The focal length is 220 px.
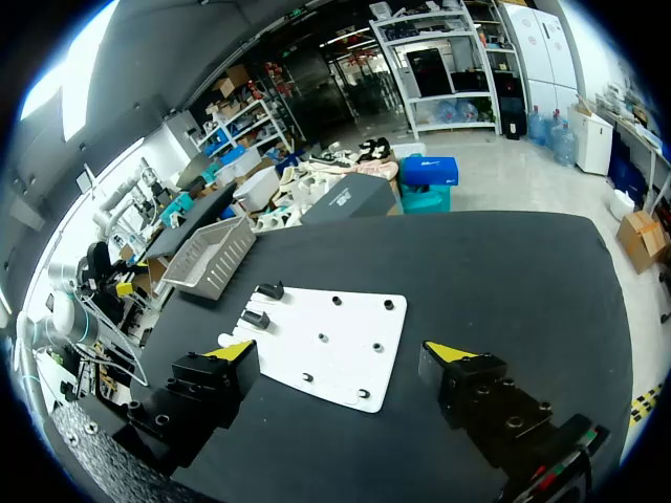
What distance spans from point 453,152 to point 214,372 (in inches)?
104.45

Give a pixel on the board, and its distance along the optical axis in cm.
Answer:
(325, 341), 29.3 cm

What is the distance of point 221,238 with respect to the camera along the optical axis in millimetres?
685

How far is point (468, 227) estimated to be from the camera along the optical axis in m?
0.33

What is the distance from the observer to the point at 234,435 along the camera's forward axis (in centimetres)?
23.8

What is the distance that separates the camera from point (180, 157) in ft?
11.54

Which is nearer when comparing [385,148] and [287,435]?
[287,435]

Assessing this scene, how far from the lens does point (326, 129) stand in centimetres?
422.5

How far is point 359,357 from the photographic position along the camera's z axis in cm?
25.9

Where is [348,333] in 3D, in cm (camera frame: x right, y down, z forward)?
(1.1, 9.5, 28.7)

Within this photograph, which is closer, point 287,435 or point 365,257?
point 287,435

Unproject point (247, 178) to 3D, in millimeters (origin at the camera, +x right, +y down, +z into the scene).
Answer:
(-1144, -1053, 2437)

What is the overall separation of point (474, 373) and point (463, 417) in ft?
0.06

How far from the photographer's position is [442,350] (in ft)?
0.31

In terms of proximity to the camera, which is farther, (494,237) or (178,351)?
(178,351)

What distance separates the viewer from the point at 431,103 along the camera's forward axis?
7.159ft

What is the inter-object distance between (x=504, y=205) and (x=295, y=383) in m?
1.73

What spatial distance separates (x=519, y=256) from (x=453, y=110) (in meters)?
2.96
